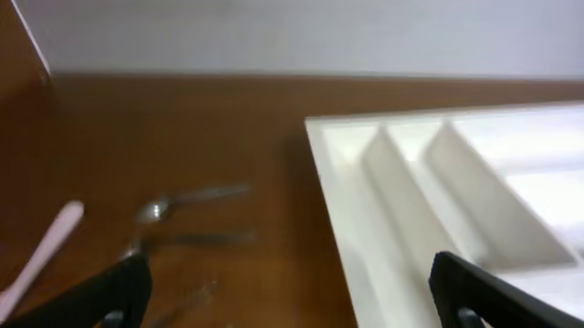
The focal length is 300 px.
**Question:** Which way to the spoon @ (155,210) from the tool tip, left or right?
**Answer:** Left

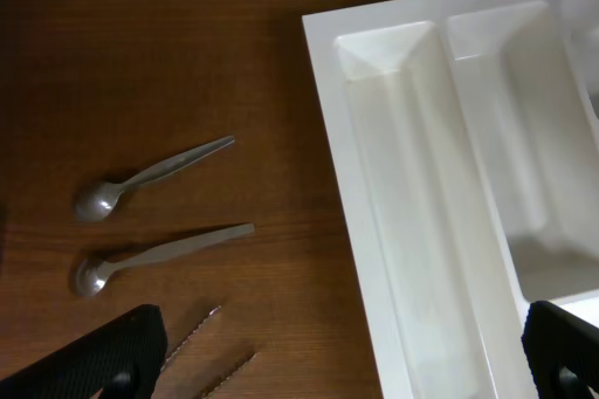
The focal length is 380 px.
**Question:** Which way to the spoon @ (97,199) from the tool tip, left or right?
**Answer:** Left

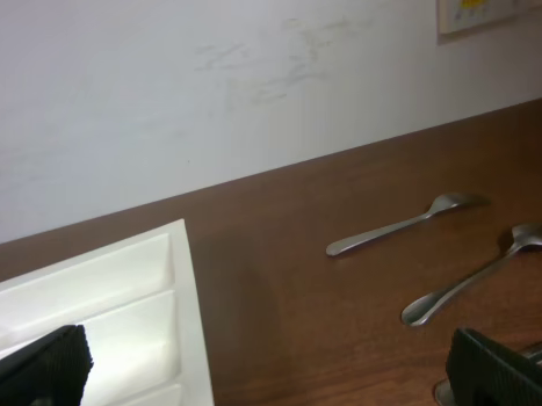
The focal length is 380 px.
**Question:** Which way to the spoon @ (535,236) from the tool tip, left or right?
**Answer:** Right

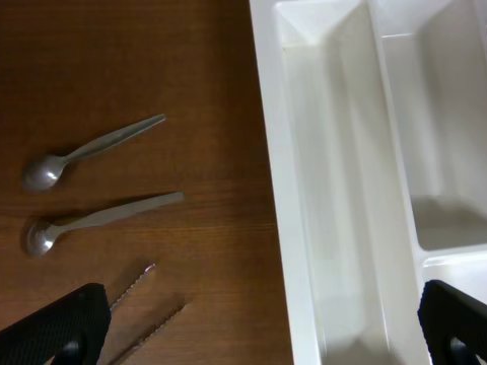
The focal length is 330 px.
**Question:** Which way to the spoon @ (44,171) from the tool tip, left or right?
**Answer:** Left

